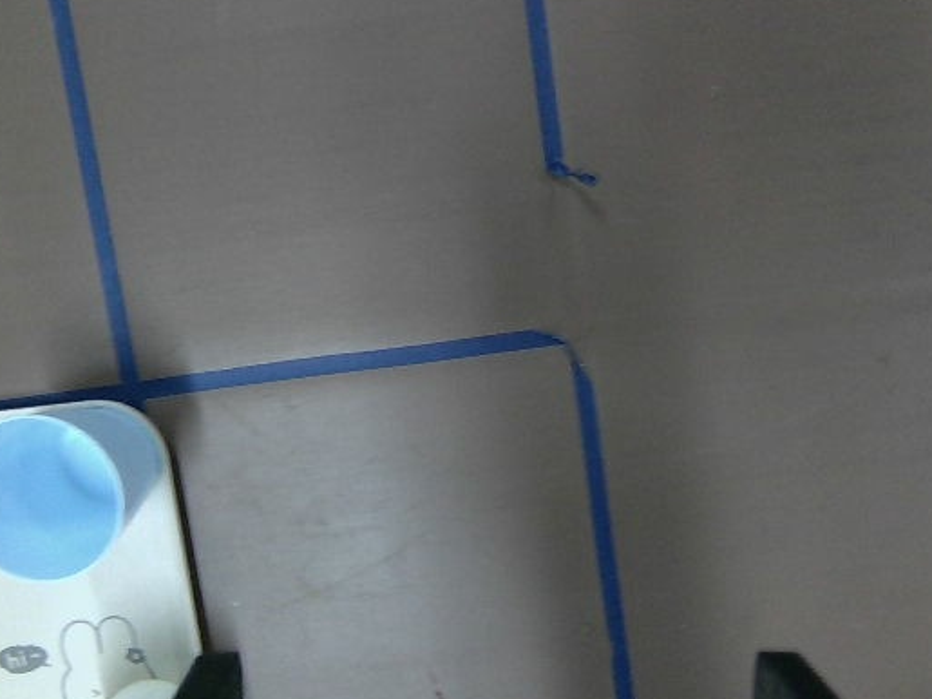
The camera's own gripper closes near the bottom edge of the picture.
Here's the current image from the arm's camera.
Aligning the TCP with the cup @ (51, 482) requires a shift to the left.
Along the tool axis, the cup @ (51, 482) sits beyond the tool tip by 27.6cm.
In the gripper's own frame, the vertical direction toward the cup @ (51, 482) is down.
